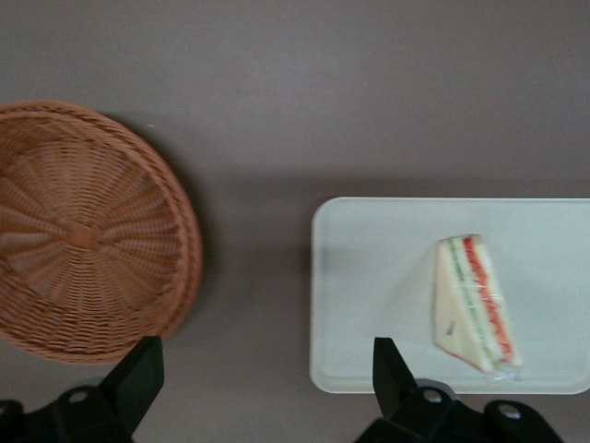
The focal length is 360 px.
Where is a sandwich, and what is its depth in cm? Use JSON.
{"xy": [475, 305], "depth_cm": 37.9}
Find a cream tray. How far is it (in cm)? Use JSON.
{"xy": [369, 276], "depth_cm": 43.8}
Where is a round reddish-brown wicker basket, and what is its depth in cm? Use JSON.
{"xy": [82, 231], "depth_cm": 41.5}
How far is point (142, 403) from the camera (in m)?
0.128
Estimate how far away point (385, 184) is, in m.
0.408
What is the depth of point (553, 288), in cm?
43.8
